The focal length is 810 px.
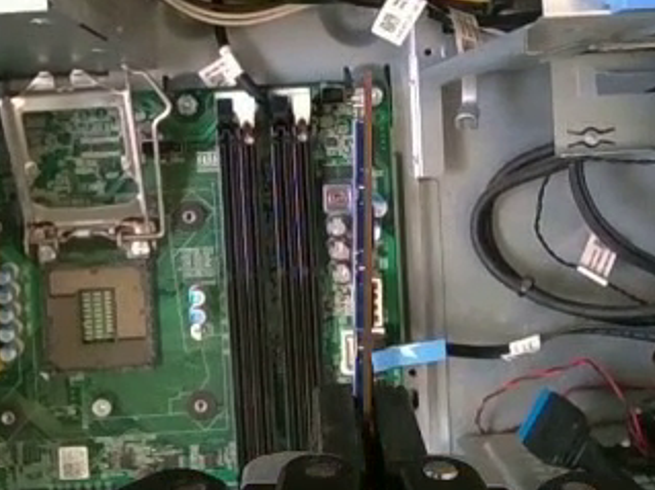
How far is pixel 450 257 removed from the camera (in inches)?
13.46

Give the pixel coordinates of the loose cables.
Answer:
[614,339]

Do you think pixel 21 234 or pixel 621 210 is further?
pixel 621 210

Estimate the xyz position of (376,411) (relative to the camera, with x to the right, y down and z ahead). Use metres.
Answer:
(0.009, 0.030, 0.153)

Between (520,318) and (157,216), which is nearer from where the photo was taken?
(157,216)

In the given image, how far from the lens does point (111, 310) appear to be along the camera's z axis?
32.0cm

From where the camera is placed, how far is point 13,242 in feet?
1.031

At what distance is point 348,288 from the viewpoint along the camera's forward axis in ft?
1.058

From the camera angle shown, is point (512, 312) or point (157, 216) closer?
point (157, 216)

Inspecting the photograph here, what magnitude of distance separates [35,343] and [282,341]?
97 millimetres

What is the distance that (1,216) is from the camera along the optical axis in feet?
1.026

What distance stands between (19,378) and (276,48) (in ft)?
0.543

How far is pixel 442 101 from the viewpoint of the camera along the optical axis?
0.323m

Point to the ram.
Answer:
(362,245)

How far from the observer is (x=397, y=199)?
0.331 m

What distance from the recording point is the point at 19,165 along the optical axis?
0.965ft

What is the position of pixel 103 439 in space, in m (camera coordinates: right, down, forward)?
(-0.089, 0.077, 0.328)

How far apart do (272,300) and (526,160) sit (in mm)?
117
